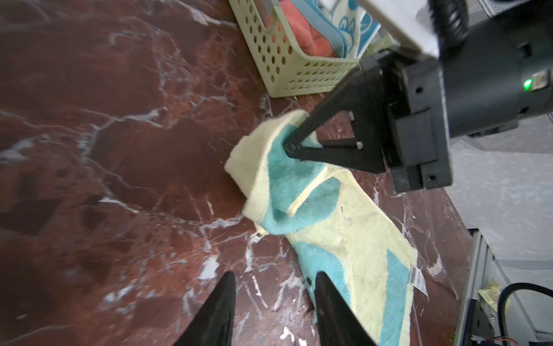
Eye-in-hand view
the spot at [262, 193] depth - 0.150 m
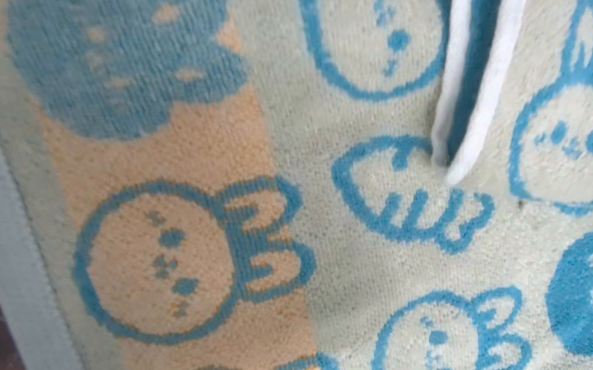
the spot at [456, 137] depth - 0.117 m
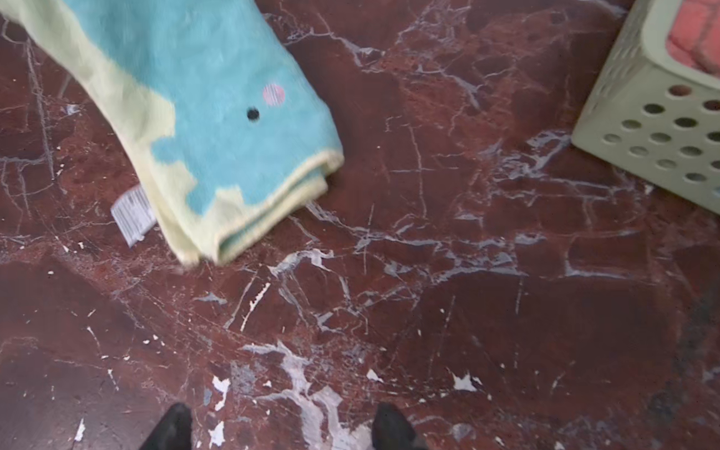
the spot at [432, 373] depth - 0.233 m
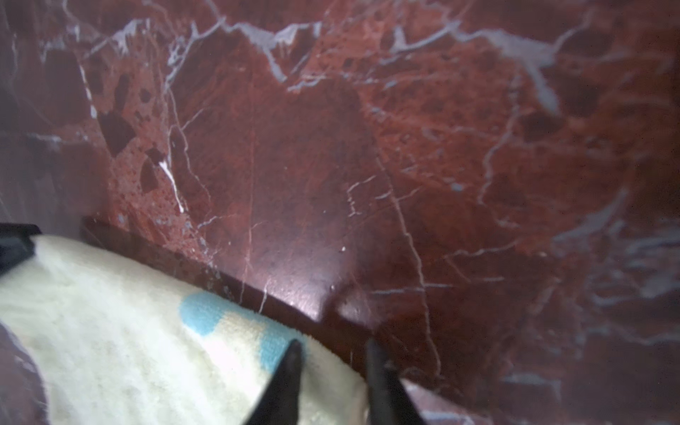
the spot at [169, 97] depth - 0.116 m
